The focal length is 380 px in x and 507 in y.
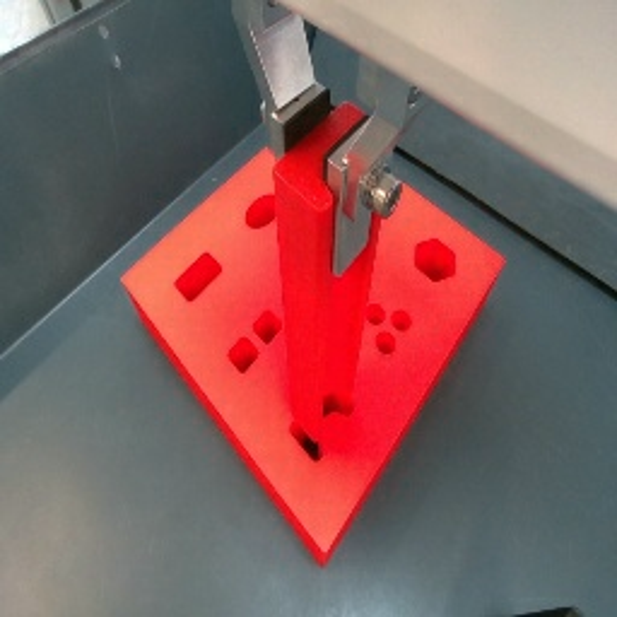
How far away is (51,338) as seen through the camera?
346 millimetres

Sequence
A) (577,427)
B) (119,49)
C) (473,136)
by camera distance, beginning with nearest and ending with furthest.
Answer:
(577,427) < (119,49) < (473,136)

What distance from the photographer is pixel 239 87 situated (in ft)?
1.440

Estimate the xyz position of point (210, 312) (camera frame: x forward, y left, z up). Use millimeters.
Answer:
(294, 71, -2)

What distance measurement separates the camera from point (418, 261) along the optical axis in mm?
332

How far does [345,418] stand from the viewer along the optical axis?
0.835ft

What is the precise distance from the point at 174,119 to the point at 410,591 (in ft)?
1.268

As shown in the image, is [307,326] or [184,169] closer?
[307,326]

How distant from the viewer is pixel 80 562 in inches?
10.42

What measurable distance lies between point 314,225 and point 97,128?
31.0 cm

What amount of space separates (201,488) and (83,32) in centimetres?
30.1

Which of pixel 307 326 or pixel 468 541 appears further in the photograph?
pixel 468 541

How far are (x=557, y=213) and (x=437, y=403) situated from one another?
0.639 ft

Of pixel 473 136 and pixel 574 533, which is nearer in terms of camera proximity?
pixel 574 533

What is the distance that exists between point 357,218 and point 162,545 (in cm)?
23.8

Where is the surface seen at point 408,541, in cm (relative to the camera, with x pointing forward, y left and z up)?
(26.6, -7.6, -12.4)

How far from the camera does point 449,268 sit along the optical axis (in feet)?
1.059

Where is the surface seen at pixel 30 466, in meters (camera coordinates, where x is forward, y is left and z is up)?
(0.295, 0.215, -0.094)

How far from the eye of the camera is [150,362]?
13.10 inches

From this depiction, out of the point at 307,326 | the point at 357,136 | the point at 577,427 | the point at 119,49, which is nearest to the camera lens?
the point at 357,136

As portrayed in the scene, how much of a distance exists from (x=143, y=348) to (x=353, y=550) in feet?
0.720

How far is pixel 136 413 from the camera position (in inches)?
12.32

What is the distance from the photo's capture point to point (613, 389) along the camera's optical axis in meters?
0.311
